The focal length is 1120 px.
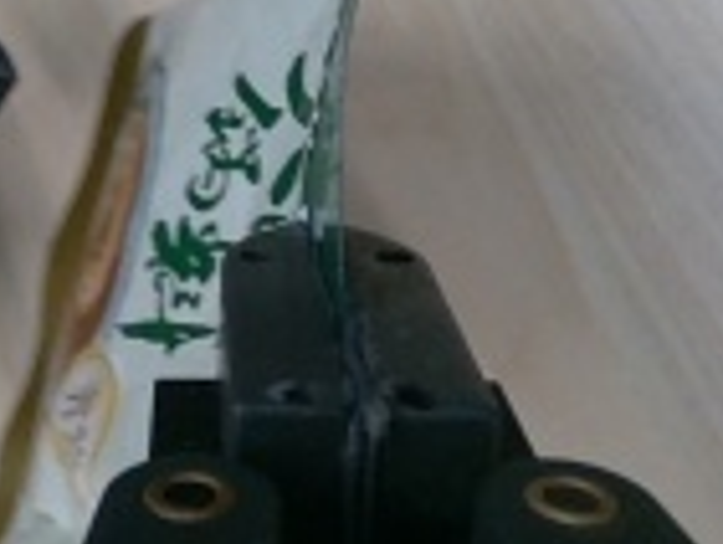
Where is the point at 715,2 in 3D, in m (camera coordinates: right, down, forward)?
(0.070, -0.055, 0.235)

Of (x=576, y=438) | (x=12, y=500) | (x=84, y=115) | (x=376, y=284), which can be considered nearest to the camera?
(x=376, y=284)

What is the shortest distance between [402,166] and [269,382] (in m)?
0.162

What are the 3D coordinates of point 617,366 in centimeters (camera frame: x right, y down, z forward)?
(4.7, 1.8, 21.8)

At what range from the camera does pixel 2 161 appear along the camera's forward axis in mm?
264

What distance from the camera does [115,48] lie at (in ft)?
0.863

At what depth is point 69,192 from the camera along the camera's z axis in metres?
0.257

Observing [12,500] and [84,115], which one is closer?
[12,500]

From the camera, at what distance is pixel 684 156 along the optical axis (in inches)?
8.95

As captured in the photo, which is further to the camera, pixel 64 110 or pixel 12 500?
pixel 64 110

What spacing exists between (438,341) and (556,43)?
0.538 feet

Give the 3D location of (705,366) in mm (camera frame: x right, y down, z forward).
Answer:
(61, 17, 215)

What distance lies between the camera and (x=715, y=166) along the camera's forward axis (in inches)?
8.88

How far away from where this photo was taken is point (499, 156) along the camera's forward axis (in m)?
0.236

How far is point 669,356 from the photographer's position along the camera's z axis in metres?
0.217

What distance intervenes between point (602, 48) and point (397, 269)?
0.146 metres

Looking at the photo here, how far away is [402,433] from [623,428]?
0.477 feet

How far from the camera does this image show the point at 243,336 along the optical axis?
0.090 metres

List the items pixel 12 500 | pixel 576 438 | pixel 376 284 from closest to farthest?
pixel 376 284 < pixel 576 438 < pixel 12 500

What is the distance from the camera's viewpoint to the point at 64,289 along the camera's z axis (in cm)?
24.7

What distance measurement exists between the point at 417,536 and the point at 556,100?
0.169m

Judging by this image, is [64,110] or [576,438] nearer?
[576,438]
